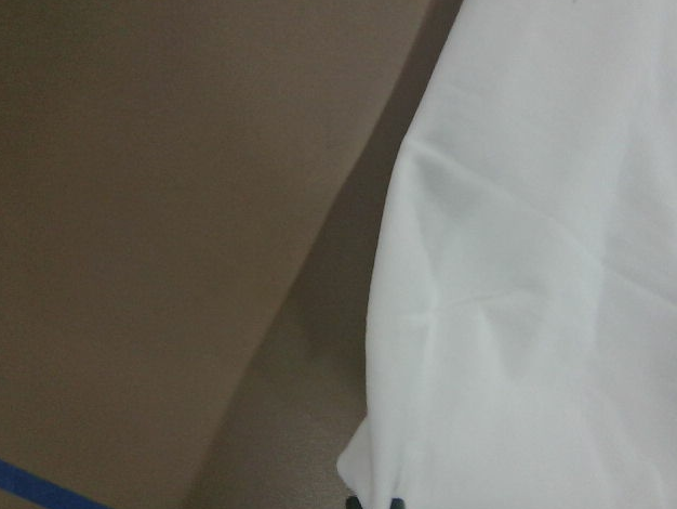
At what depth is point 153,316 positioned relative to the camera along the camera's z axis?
0.626 ft

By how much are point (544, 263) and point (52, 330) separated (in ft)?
0.650

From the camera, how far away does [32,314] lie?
0.606ft

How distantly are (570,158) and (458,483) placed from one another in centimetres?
14.1

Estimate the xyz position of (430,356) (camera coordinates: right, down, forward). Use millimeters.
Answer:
(38, 41, 204)

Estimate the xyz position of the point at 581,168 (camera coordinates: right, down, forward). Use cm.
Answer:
(10.1, -3.6, 20.9)

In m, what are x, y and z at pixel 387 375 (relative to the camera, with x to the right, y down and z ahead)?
(0.018, 0.044, 0.185)

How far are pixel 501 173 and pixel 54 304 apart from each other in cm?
18.0

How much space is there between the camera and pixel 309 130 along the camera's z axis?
0.633 ft

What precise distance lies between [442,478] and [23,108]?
0.210 meters

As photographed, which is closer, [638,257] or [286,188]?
[286,188]

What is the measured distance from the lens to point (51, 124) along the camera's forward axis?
18.0cm

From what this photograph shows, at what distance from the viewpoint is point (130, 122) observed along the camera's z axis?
0.602 ft

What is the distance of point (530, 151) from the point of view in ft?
0.675

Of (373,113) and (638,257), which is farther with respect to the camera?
(638,257)

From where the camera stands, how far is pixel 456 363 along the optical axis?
8.20 inches

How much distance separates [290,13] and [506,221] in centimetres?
12.0

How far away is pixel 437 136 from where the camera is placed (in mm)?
200

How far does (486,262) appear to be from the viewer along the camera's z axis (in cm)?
21.6

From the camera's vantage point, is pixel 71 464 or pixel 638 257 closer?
pixel 71 464

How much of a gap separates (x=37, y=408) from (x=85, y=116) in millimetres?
110
